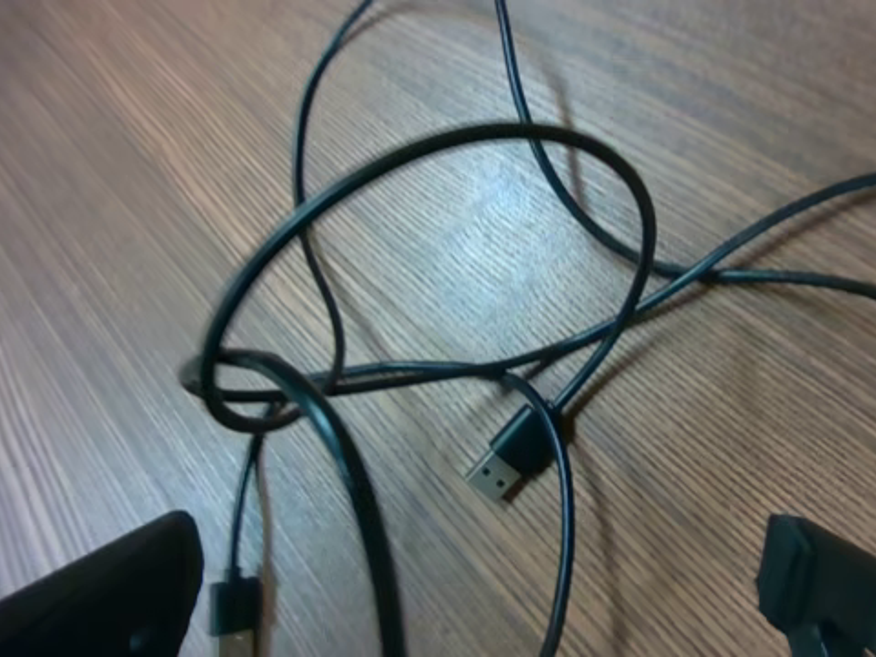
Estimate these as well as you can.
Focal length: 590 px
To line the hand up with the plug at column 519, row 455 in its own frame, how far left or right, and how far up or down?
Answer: 0.8 cm right; 3.6 cm down
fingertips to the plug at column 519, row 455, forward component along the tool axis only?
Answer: 7.1 cm
